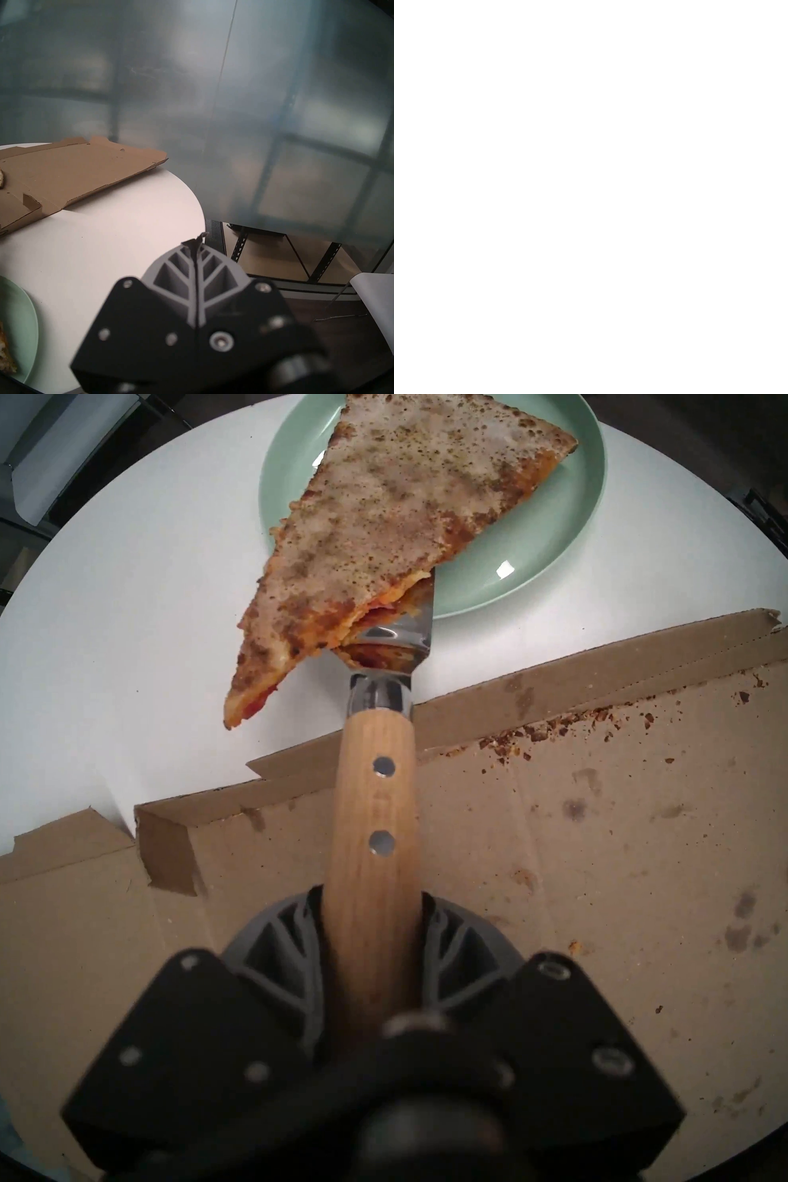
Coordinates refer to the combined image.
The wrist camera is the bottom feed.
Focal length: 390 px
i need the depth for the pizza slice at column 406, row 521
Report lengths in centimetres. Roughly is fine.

15 cm

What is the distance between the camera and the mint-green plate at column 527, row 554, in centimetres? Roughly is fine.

18 cm

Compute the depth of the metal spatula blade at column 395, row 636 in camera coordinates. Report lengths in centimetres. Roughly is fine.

15 cm

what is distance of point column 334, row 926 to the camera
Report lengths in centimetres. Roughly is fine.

10 cm

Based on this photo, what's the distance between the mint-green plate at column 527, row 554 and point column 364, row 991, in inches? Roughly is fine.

8 in

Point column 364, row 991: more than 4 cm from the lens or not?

yes

